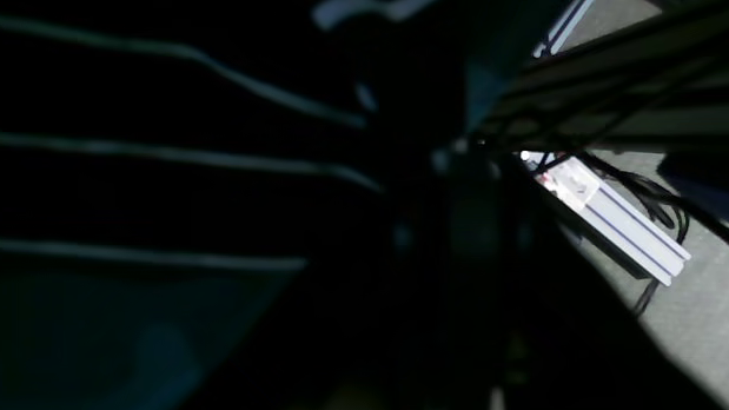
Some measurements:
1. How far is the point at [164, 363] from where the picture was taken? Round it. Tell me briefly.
From the lens, the point at [164, 363] is about 0.19 metres away.
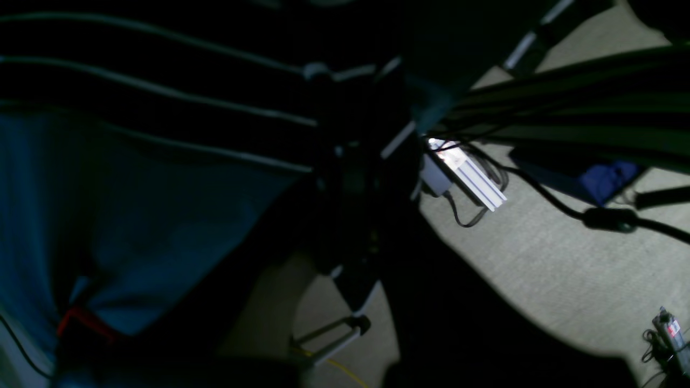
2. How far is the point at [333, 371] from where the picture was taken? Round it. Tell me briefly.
From the lens, the point at [333, 371] is about 1.11 metres away.
